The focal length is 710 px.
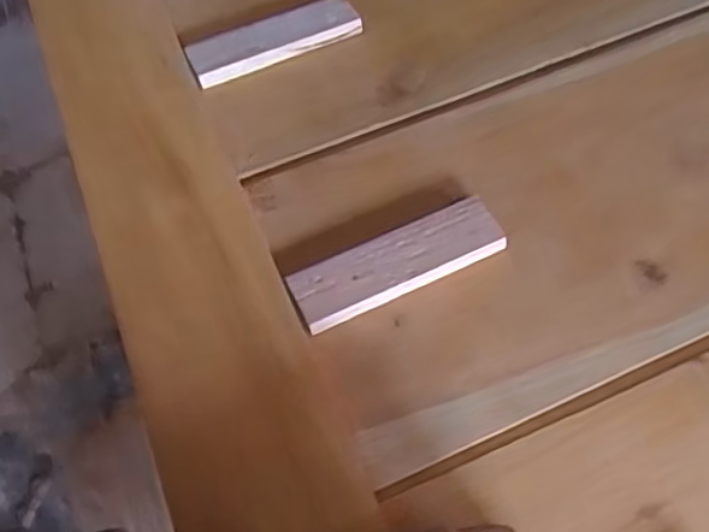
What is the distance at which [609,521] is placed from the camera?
408mm

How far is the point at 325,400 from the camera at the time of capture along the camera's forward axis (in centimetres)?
46.5

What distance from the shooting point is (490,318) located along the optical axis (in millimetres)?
487

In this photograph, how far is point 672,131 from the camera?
0.551 meters

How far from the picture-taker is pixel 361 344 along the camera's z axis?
48.4cm

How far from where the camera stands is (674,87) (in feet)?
1.881

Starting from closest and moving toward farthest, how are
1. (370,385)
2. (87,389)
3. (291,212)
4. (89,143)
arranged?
(370,385) < (291,212) < (89,143) < (87,389)

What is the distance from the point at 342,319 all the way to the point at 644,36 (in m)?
0.374

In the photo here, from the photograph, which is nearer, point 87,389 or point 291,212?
point 291,212

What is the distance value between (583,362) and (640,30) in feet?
1.079

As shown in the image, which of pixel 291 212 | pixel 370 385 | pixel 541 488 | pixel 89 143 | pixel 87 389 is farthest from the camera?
pixel 87 389

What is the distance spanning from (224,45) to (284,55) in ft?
0.173

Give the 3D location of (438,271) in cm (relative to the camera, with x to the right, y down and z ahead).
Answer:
(6.0, 0.4, 49.9)

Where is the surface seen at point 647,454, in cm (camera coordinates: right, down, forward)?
(18.0, 11.6, 42.6)

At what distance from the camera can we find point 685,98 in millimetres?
566

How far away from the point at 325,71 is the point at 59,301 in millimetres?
1233

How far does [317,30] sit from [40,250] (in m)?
1.266

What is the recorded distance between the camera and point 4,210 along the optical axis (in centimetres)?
169.0

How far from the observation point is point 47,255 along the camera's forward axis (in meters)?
1.667

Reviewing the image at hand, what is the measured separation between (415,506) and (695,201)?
30.7 centimetres

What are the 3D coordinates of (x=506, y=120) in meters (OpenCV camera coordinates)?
(0.123, -0.118, 0.569)

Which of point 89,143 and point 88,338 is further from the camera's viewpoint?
point 88,338

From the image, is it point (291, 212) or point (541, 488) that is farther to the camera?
point (291, 212)
